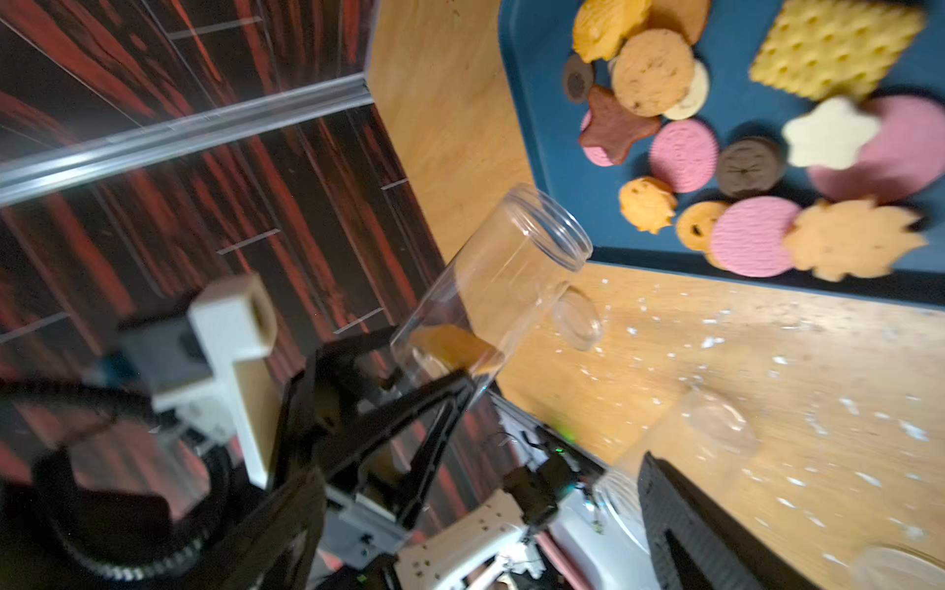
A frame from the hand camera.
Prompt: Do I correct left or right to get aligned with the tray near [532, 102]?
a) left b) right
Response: b

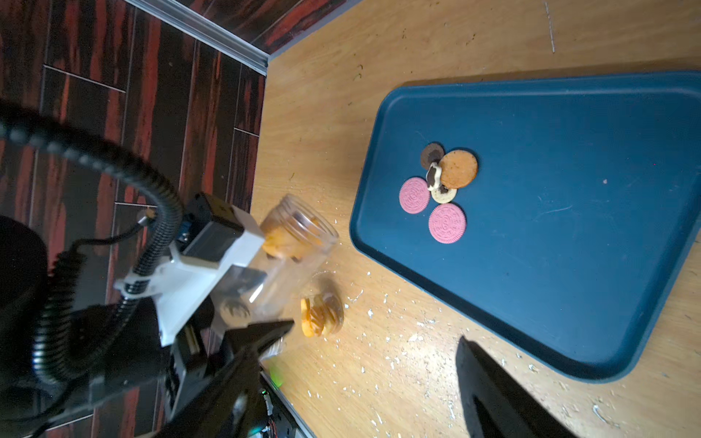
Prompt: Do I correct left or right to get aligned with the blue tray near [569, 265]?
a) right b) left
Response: a

